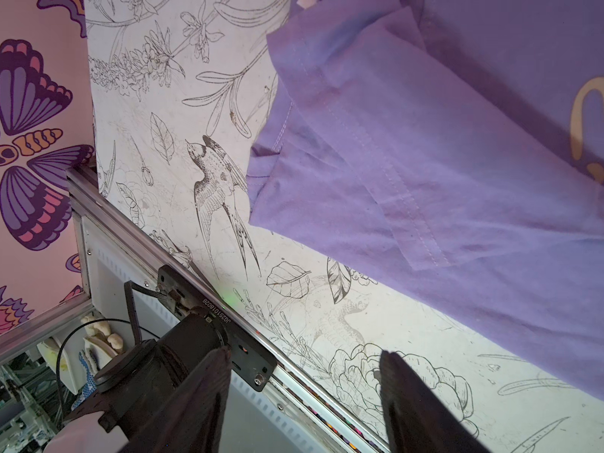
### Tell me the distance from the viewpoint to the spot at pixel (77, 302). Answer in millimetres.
Approximately 521 millimeters

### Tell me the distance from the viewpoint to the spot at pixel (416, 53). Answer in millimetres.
Approximately 142 millimeters

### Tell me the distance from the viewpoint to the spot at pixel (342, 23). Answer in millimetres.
Approximately 148 millimeters

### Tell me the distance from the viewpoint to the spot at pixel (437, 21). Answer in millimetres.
Approximately 135 millimeters

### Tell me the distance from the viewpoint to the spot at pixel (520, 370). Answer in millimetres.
Approximately 182 millimeters

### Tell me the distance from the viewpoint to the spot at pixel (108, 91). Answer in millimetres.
Approximately 282 millimeters

